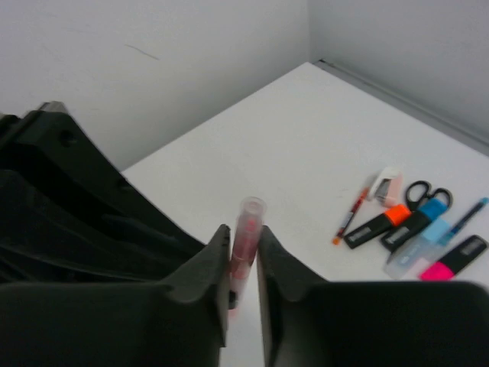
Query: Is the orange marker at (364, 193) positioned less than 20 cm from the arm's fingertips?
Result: no
